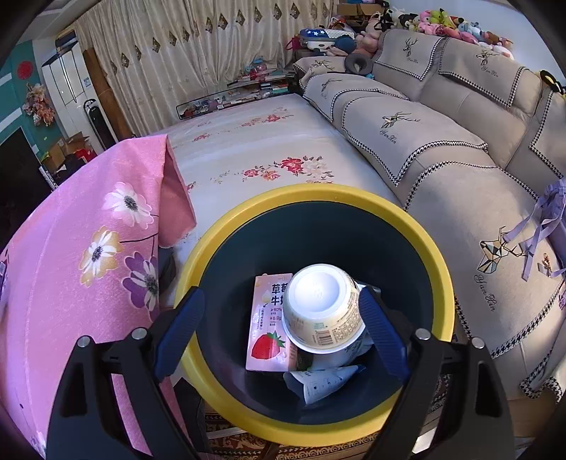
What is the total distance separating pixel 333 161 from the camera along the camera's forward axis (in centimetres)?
103.1

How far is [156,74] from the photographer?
1.696m

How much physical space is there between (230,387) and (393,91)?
1618 mm

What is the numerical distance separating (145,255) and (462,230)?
671 mm

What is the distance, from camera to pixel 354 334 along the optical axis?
17.5 centimetres

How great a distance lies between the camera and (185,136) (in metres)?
1.578

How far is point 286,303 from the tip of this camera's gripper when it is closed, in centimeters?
5.9

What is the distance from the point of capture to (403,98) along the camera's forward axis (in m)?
1.029

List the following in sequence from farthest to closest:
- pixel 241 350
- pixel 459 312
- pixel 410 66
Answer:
pixel 410 66
pixel 459 312
pixel 241 350

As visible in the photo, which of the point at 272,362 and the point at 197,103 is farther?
the point at 197,103

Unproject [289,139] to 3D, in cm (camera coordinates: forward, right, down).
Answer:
(123.2, 5.3, -56.0)

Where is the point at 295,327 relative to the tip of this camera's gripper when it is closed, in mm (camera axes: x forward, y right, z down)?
(48, 12, 46)

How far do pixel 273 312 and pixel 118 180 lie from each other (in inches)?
9.85

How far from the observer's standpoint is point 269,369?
0.185m

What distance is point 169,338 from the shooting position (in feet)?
0.229

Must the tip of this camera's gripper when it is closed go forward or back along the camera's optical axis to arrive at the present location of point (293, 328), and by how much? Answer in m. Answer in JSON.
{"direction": "forward", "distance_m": 0.051}

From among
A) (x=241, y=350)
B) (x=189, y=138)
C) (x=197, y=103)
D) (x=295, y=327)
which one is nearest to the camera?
(x=295, y=327)

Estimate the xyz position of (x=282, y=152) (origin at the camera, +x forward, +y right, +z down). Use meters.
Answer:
(1.147, 0.008, -0.440)

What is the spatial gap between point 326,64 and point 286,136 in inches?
33.32

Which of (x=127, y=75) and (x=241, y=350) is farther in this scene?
(x=127, y=75)

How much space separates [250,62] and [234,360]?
2.730 m

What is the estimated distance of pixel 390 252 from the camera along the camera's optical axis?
0.658 feet

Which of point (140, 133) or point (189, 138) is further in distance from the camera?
point (140, 133)

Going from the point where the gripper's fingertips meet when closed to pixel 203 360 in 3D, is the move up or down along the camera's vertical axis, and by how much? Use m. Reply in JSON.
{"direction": "down", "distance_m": 0.060}

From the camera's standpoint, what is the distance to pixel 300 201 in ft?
0.729

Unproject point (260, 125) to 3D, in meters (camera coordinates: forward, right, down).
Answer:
(1.439, -0.151, -0.774)

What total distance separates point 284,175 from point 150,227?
848mm
